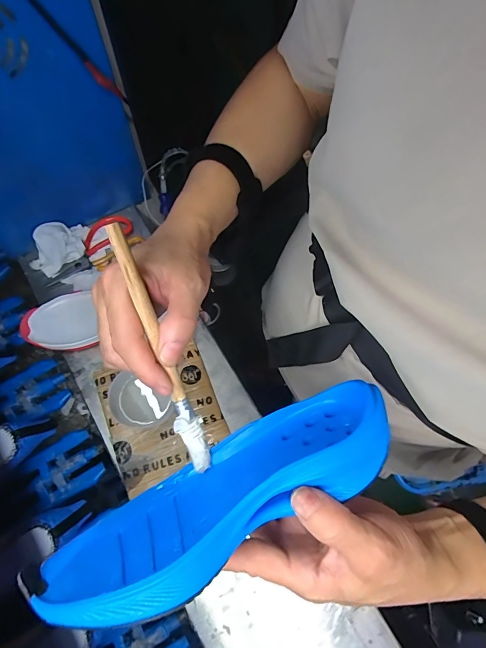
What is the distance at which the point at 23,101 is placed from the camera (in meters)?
0.499

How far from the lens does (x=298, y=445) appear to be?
26.8cm

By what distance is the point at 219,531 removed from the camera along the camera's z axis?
216mm

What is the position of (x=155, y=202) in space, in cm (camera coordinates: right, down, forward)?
(-18.6, -26.0, 80.5)

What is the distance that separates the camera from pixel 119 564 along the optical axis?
22.3 cm

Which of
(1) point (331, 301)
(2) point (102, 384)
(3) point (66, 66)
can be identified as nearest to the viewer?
(1) point (331, 301)

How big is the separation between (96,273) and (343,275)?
1.806ft

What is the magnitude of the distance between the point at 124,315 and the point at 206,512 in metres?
0.138

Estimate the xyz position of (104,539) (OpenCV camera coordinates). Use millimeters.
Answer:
(-92, 143, 249)

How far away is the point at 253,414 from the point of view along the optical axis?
0.626 m

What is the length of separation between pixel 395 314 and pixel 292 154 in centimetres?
21.4

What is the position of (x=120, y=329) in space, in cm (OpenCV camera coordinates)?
(-7.8, 0.4, 23.9)

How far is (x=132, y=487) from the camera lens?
58.7cm

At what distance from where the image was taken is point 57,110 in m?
0.545

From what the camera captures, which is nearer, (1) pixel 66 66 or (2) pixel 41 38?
(2) pixel 41 38

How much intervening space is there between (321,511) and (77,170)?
66.2 cm

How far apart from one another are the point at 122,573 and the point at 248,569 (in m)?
0.077

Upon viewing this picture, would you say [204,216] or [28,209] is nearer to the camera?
[204,216]

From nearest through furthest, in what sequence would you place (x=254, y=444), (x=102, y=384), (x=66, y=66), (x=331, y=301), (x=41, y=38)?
(x=254, y=444) → (x=331, y=301) → (x=41, y=38) → (x=66, y=66) → (x=102, y=384)

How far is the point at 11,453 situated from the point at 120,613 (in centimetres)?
46.4

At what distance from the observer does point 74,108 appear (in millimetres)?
558

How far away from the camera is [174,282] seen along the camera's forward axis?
0.260 meters

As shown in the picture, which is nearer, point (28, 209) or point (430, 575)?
point (430, 575)
